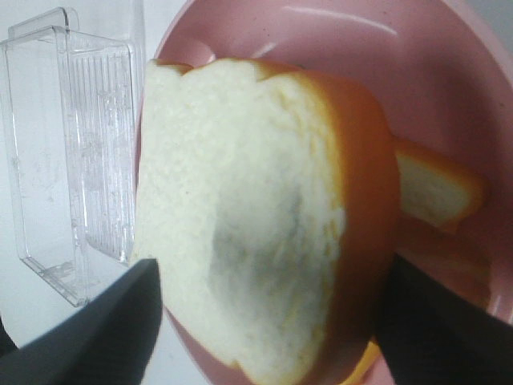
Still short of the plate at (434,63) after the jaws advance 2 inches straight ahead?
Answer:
No.
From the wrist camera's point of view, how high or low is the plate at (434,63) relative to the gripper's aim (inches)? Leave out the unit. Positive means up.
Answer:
+2.4
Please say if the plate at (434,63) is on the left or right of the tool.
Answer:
right
